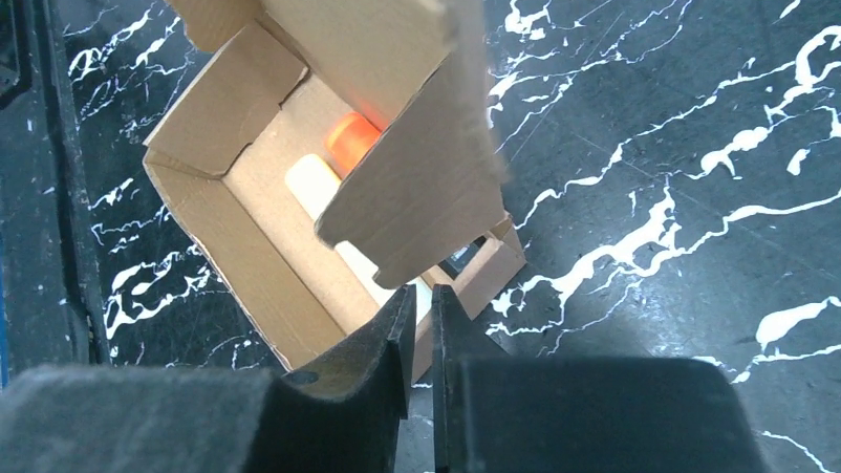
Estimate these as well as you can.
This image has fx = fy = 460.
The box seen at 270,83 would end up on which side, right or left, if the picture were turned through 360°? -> left
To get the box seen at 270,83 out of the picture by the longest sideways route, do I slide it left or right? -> right
